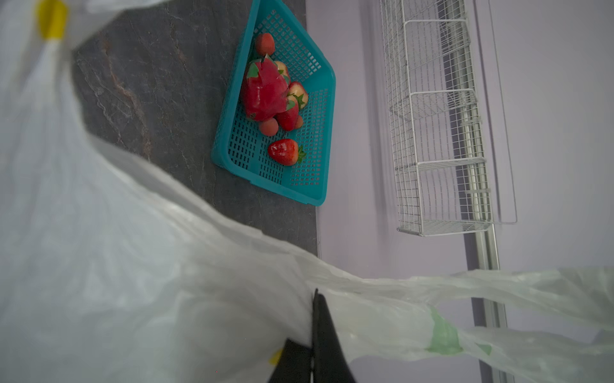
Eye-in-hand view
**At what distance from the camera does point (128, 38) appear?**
31.4 cm

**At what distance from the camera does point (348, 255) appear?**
59.5 cm

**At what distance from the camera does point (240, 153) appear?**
44.4 cm

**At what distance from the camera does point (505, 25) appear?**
40.7 cm

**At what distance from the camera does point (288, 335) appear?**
6.9 cm

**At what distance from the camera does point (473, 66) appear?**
41.3 cm

